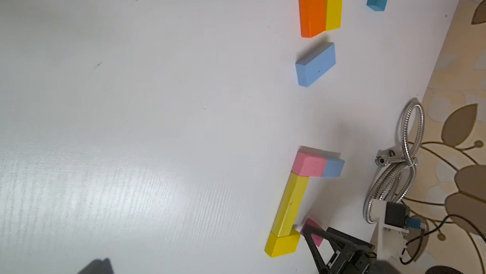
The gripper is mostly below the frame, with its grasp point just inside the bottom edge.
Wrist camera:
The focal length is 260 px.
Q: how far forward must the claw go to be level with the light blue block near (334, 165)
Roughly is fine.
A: 29 cm
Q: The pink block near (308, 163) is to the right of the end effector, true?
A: yep
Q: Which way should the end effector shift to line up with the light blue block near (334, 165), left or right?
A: right
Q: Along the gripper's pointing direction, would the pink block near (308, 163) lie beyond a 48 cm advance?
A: nope
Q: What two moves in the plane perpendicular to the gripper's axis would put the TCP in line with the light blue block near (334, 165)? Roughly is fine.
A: right by 15 cm, down by 16 cm
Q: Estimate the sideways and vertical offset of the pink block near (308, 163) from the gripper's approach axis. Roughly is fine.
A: right by 10 cm, down by 13 cm
